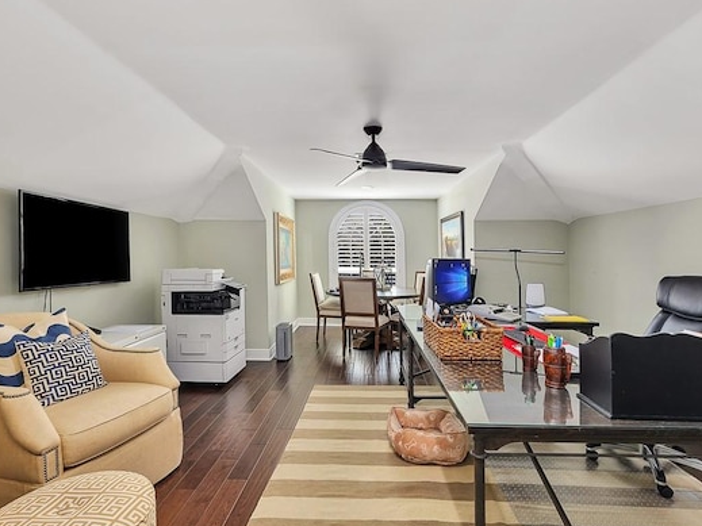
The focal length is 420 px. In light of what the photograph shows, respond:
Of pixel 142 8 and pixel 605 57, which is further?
pixel 605 57

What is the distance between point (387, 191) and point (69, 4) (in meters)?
4.97

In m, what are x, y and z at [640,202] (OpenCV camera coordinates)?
(2.44, -0.51, 3.42)

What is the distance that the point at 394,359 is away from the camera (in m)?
5.02

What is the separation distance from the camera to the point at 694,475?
2.20 m

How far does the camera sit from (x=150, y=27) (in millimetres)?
1903

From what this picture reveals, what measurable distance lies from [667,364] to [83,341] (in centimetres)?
281

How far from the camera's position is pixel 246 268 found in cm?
505

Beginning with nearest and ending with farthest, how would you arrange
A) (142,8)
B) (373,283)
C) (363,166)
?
(142,8)
(363,166)
(373,283)

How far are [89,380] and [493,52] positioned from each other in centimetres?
279

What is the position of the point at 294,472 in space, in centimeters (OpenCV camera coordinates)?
(-31, 118, 235)

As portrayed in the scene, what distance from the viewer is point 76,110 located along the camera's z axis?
7.96 feet

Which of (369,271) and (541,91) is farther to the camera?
(369,271)

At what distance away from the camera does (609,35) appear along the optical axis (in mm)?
1876

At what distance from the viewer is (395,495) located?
2.08 meters

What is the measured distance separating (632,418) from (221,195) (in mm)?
4316

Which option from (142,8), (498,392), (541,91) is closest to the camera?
(498,392)

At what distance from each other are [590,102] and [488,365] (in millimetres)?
1940

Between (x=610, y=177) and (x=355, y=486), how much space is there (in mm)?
3043

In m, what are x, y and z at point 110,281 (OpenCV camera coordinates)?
(-2.04, 0.16, 3.69)

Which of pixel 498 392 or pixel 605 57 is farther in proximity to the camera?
pixel 605 57

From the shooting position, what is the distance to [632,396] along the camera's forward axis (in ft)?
3.93

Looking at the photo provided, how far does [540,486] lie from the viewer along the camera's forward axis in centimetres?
213
